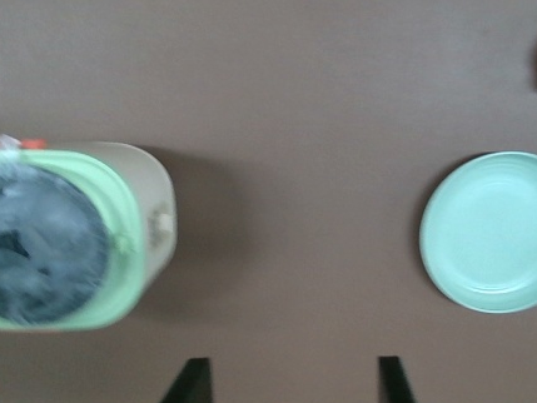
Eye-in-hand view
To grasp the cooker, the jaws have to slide left.
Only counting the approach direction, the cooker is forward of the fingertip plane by 24.0 cm.
